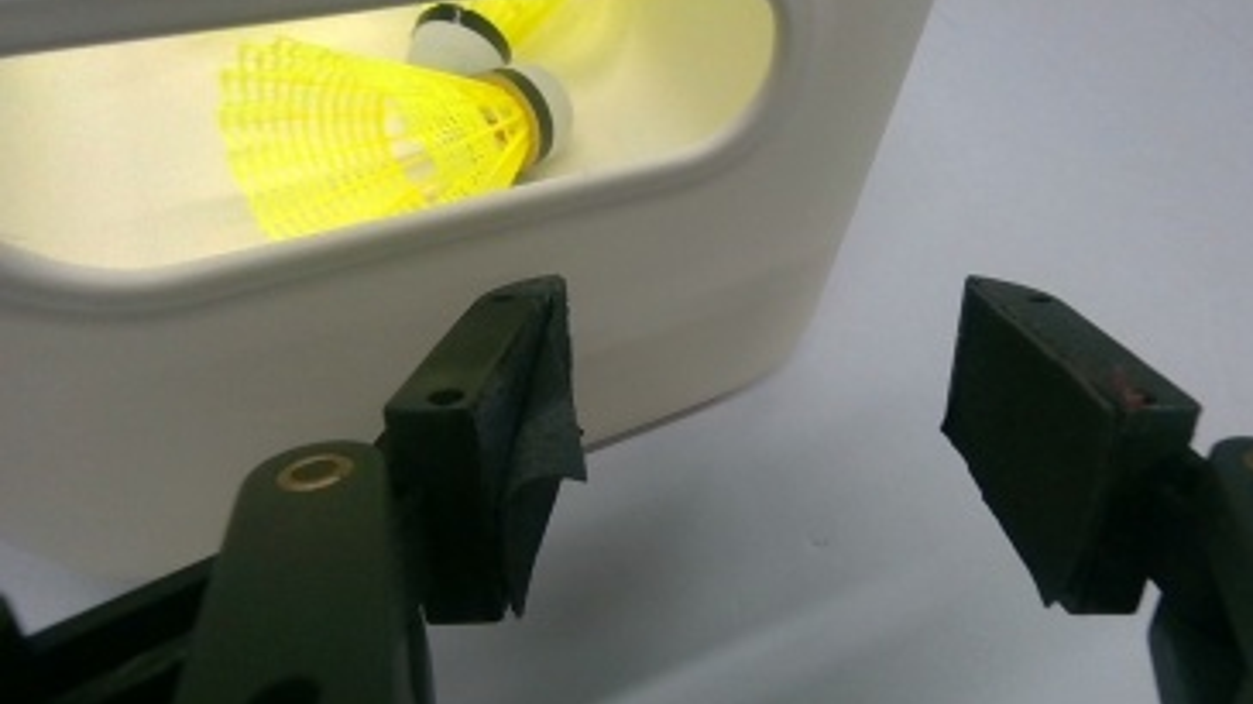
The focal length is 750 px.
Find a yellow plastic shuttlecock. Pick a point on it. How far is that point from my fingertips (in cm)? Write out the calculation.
Where the fingertips would meet: at (761, 349), depth ≈ 10.8 cm
Yellow plastic shuttlecock: at (365, 139), depth ≈ 17.7 cm
Ahead = object depth - fingertip depth = 17.7 - 10.8 = 6.9 cm
Right of the fingertips ≈ -9.2 cm
Down from the fingertips ≈ -5.4 cm
Distance = √(ahead² + right² + down²) = √(6.9² + (-9.2)² + (-5.4)²) = 12.7 cm
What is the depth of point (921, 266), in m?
0.219
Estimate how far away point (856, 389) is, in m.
0.190
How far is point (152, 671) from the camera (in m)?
0.063
